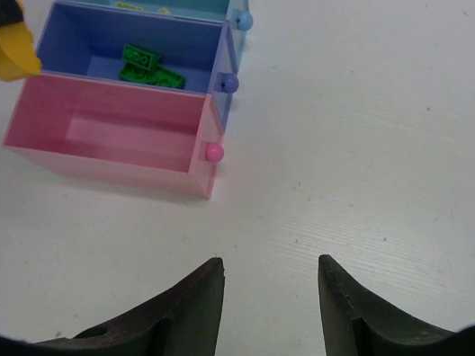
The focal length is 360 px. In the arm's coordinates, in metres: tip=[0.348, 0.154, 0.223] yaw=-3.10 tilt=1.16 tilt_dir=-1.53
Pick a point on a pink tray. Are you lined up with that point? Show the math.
Pink tray: at (129, 135)
Spot straight below the gripper: (278, 296)
Offset right in the image ≈ -0.155 m
Offset up in the image ≈ 0.167 m
Image right, in the arm's axes = (cos(yaw), sin(yaw)) = (cos(-3.10), sin(-3.10)) = (-0.999, -0.042)
Image up, in the arm's axes = (-sin(yaw), cos(yaw)) = (0.042, -0.999)
Move = offset right · image right + offset up · image up = -0.155 · (-0.999, -0.042) + 0.167 · (0.042, -0.999) = (0.162, -0.160) m
Goal = tip + move = (0.348, 0.154) + (0.162, -0.160) = (0.510, -0.006) m
Distance to move = √(0.162² + (-0.160)²) = 0.228 m
Lined up (within 0.02 m)? 0.228 ≥ 0.02, so no
